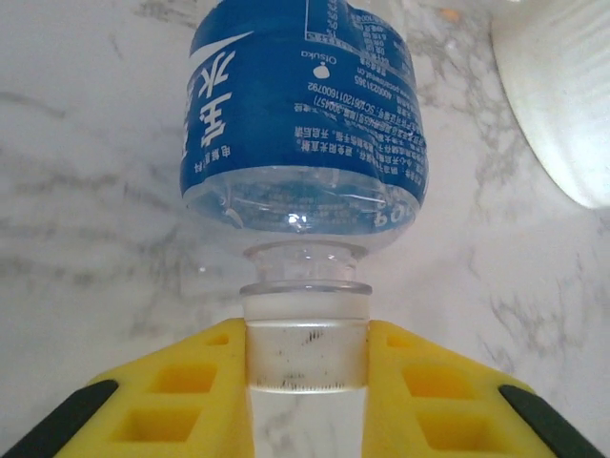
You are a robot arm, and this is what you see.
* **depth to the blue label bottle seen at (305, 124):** 73 millimeters.
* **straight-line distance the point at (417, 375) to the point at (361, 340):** 15 millimeters.
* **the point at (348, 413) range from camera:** 134 millimeters.
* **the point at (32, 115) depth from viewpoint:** 101 millimeters.
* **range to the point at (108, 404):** 59 millimeters.
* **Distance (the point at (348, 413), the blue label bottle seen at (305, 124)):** 108 millimeters.
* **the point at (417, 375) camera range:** 72 millimeters.
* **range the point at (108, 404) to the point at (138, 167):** 74 millimeters.
